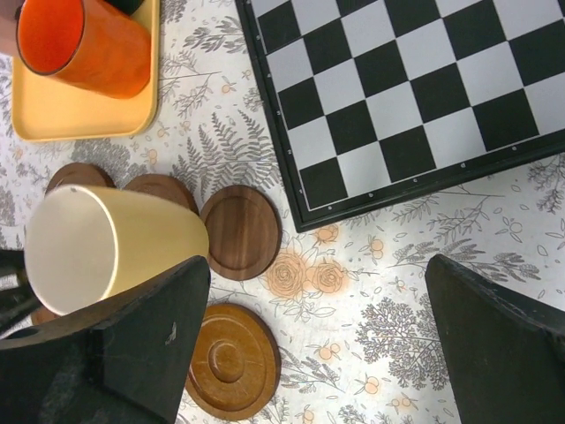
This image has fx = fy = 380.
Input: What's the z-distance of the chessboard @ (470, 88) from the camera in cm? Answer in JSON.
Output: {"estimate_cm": 26.3}
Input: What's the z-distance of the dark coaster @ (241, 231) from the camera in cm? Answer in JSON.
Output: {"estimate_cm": 36.3}
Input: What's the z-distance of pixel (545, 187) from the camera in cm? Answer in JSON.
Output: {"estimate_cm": 25.9}
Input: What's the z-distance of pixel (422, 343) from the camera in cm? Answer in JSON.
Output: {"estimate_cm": 29.5}
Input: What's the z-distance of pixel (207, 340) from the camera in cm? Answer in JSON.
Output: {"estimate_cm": 37.6}
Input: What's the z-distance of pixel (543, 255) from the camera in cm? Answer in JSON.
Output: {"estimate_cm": 25.9}
